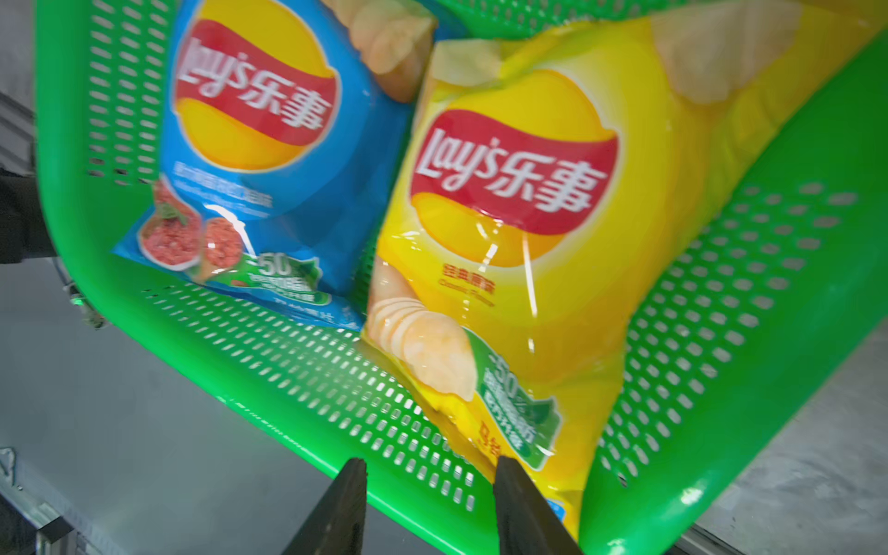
The side-to-side move that centers the gripper on the blue chips bag at x=250, y=144 is 8.9 cm to the left.
The yellow chips bag at x=528, y=216 is located 9.0 cm from the end effector's fingertips.
In the gripper's forward direction, the gap from the tips to the blue chips bag at x=250, y=144 measures 10.1 cm.
